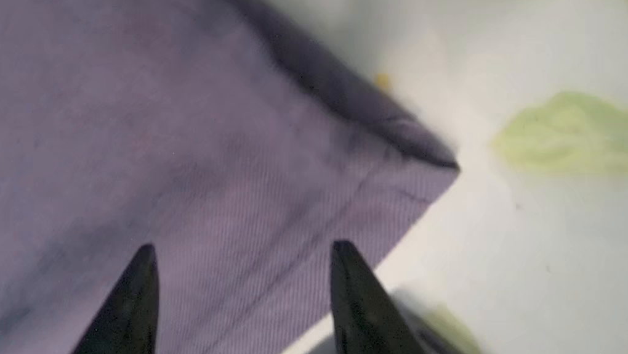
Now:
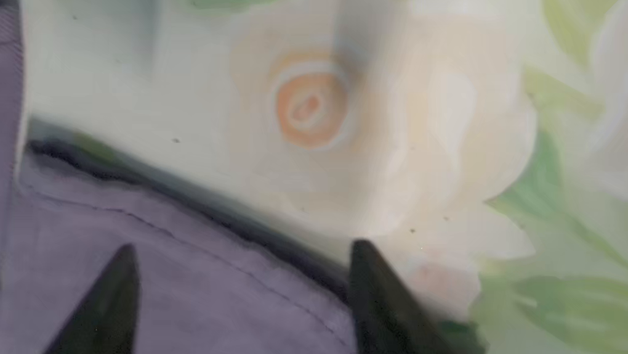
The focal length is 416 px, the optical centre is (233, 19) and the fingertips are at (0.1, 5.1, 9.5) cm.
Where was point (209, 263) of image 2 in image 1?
out of view
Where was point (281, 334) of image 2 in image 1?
out of view
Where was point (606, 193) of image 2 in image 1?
out of view
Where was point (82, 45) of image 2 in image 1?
[509, 236]
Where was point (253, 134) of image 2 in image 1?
out of view
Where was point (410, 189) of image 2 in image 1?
out of view
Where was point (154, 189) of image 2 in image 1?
out of view
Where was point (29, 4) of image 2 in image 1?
[465, 172]
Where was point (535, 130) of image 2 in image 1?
out of view
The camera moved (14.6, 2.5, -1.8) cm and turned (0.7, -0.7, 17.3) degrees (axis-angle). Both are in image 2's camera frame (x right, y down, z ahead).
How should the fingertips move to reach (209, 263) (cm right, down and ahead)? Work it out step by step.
Same point in image 1: out of view, so can't triangulate
Depth by eye: about 14.8 cm
Right of the camera: about -0.9 cm
Down from the camera: about 8.1 cm
From the fingertips = (right, down, depth) - fingertips = (-0.9, 8.1, 14.8) - (0.1, 5.1, 9.5) = (-1.0, 3.0, 5.3) cm
If I closed now, would that point be between the fingertips? no
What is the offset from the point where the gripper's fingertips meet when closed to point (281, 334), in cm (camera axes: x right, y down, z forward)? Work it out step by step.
Same point in image 1: out of view, so can't triangulate
Depth by eye: about 14.8 cm
Right of the camera: about 1.7 cm
Down from the camera: about 10.4 cm
From the fingertips = (right, down, depth) - fingertips = (1.7, 10.4, 14.8) - (0.1, 5.1, 9.5) = (1.6, 5.3, 5.3) cm
If I closed now, would that point be between the fingertips? no
